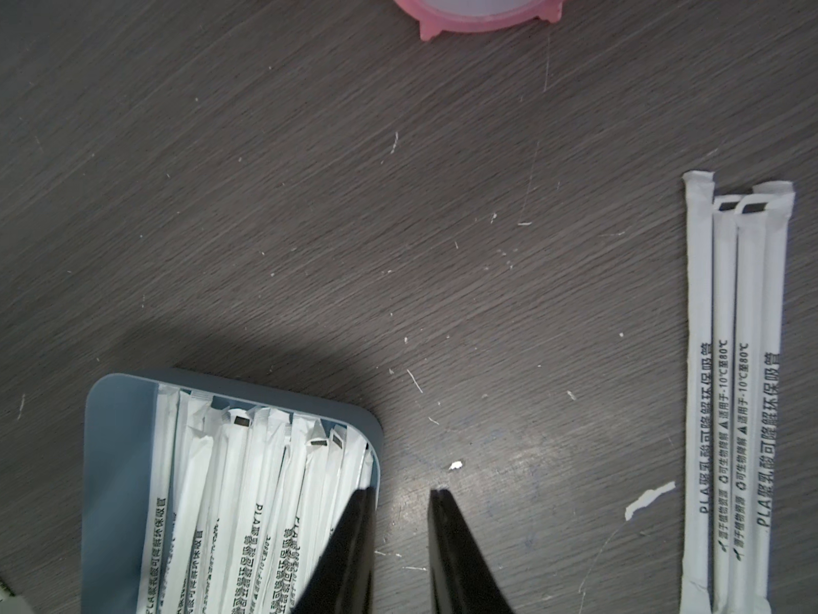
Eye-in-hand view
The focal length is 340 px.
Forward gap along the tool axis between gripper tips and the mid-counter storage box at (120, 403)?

10.4 centimetres along the approach axis.

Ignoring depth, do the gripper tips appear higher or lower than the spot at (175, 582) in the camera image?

The gripper tips are higher in the camera image.

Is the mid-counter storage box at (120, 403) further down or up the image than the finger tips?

The mid-counter storage box at (120, 403) is further up in the image.

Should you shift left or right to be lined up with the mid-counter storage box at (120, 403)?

Left, as far as I can tell.

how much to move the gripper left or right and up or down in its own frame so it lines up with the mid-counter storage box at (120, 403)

It's 18.5 centimetres to the left and 5.9 centimetres down.

